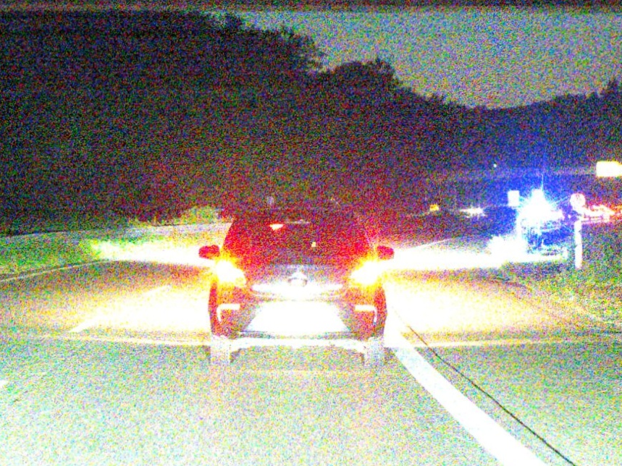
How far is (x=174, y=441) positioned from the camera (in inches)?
616

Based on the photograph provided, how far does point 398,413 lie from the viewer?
17.8 meters

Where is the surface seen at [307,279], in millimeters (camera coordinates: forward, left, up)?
(21466, 30, -404)

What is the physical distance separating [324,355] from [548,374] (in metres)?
2.00

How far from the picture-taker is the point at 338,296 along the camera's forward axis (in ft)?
70.1

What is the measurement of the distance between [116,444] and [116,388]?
4.18 m

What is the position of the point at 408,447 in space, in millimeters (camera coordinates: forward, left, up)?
(15410, -603, -1323)

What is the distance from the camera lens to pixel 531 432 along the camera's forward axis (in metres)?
16.5

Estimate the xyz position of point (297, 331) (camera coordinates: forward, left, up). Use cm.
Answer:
(2145, 11, -85)

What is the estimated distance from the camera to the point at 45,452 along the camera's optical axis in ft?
48.8

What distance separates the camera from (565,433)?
16506mm

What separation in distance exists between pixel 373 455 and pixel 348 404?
3668 mm

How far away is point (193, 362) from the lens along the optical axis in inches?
912

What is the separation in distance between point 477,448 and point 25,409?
152 inches

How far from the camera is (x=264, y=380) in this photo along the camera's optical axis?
67.8 ft

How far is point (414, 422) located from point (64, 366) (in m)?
5.79

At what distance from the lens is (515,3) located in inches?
2053

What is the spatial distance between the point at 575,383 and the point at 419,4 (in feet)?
101
